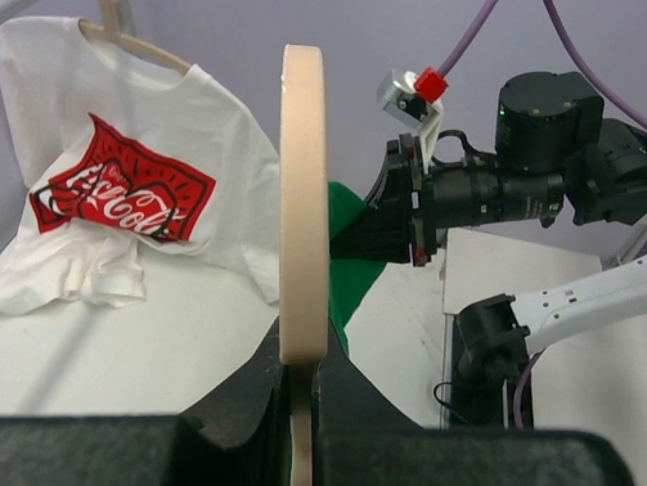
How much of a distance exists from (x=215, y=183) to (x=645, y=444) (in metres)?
0.688

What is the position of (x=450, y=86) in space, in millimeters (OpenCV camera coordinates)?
(183, -224, 728)

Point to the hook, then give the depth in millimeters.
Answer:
(302, 198), 93 millimeters

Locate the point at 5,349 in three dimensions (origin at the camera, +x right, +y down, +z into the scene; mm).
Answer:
(-431, 144, 672)

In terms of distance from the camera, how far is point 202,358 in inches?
27.17

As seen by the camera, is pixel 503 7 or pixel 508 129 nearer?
pixel 508 129

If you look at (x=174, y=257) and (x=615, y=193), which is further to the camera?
(x=174, y=257)

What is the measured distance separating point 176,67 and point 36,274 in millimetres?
357

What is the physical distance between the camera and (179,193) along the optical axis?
29.39 inches

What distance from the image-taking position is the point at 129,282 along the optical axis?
2.449 feet

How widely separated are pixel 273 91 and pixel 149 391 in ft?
1.564

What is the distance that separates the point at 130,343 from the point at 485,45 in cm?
63.4

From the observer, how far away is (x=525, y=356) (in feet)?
1.911

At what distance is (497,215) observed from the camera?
42.3cm

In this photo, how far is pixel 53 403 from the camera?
0.626m

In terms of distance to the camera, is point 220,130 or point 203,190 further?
point 203,190

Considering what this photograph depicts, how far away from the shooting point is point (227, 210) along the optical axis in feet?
2.374

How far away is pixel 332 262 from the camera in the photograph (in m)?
0.478
